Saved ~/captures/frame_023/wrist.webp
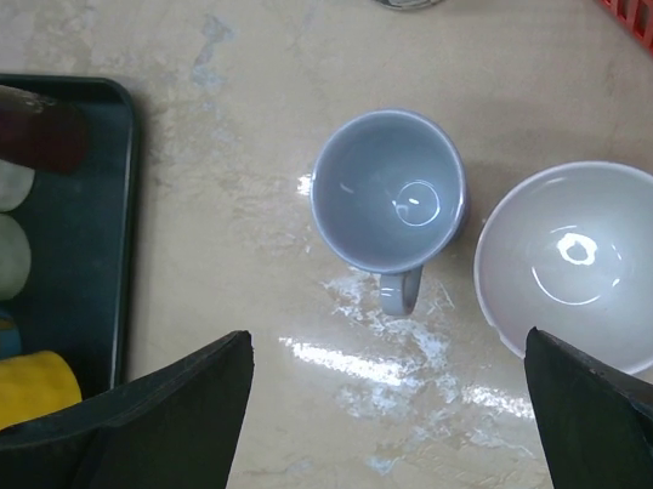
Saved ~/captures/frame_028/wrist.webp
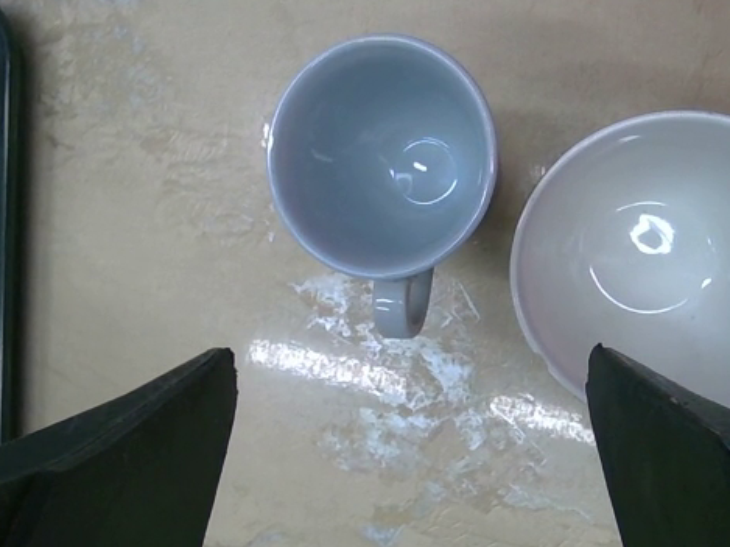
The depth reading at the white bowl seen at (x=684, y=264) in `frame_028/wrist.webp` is 11 inches.
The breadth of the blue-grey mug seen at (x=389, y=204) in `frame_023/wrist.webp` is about 3 inches.
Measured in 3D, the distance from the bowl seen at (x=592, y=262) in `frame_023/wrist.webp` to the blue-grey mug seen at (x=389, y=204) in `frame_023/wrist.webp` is 5 inches.
